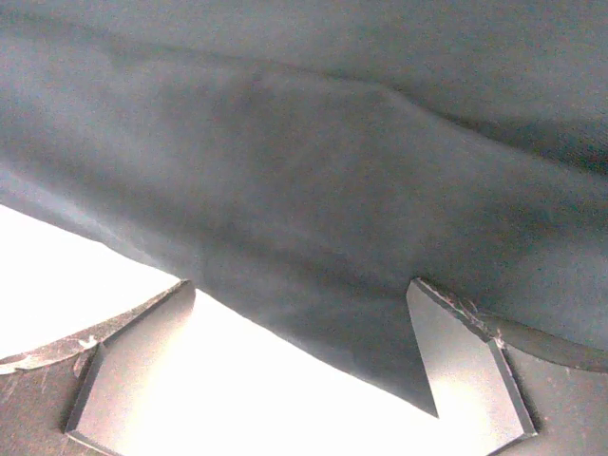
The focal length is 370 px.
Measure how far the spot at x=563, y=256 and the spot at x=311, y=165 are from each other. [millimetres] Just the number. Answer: 88
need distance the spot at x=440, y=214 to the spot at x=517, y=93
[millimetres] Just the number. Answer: 41
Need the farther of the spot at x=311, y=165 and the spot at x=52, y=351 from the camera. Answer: spot at x=311, y=165
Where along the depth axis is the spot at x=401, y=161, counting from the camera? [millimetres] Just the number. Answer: 122
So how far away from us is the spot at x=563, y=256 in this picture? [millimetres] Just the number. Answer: 118
